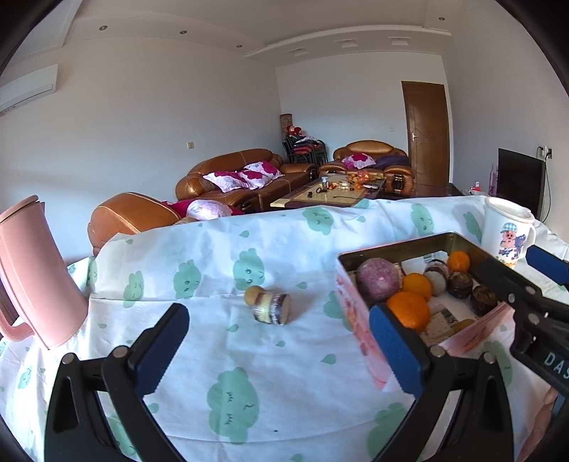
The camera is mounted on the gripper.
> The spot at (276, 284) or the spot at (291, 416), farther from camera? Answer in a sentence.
It's the spot at (276, 284).
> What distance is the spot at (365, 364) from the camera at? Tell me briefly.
Maybe 16 centimetres.
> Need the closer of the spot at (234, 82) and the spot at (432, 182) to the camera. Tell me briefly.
The spot at (234, 82), I think.
